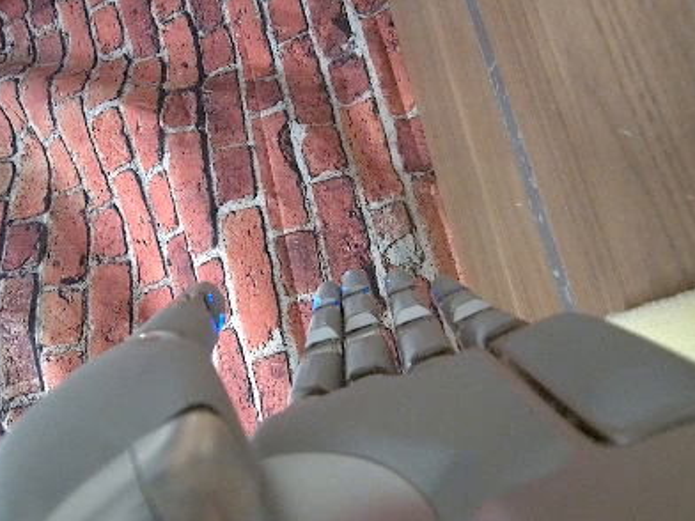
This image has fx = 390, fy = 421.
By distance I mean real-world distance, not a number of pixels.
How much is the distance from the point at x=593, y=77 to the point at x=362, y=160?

approx. 40.1 centimetres

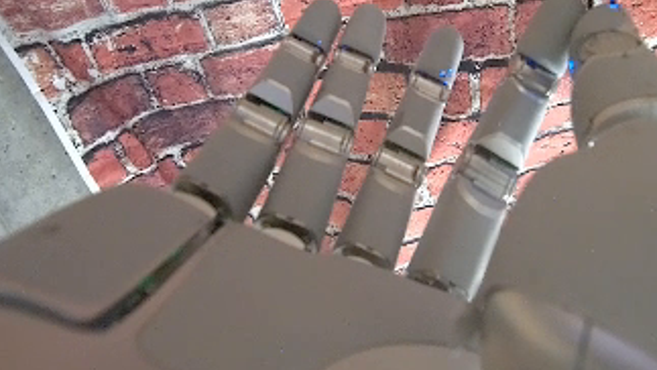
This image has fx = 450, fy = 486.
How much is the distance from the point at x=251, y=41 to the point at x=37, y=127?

approx. 33.2 centimetres

